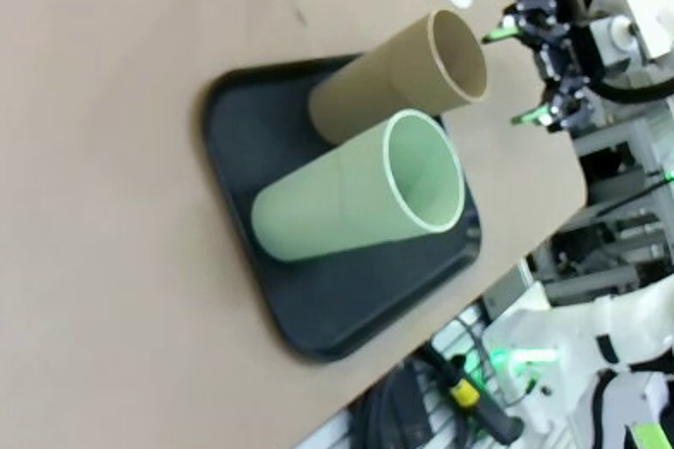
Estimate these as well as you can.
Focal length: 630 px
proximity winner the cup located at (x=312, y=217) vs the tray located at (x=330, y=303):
the cup
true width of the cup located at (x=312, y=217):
2.8 inches
